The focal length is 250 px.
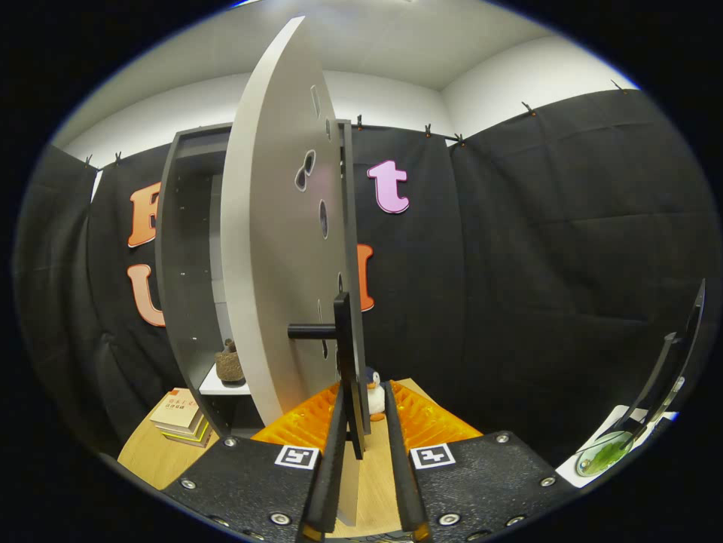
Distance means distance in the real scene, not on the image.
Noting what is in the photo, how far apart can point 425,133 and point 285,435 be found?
1420 mm

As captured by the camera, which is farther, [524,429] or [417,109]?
[417,109]

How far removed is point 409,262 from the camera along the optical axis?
41.97 inches

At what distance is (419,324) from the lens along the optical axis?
1079 mm

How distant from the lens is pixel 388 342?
3.440 ft

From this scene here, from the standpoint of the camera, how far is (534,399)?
73.3 centimetres

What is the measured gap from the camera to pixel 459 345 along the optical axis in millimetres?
1128

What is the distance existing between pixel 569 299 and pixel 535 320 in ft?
0.627

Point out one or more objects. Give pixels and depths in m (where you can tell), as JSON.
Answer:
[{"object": "woven basket", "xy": [229, 365], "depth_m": 0.392}, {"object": "small penguin toy", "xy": [373, 391]}, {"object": "green round dish", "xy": [604, 452]}, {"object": "dark panel", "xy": [675, 362]}, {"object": "grey shoe cabinet", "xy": [185, 264], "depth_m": 0.439}]

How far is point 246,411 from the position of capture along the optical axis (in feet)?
1.688

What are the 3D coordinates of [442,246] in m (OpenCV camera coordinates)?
(0.376, -0.133, 1.103)

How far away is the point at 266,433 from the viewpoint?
0.075 meters

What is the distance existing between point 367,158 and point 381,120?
368mm

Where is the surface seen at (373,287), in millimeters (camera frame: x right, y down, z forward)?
(49, 77, 1029)

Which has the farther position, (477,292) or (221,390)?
(477,292)

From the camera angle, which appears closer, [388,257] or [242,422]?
[242,422]

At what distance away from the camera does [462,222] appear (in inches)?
44.43

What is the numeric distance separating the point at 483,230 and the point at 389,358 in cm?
81.6
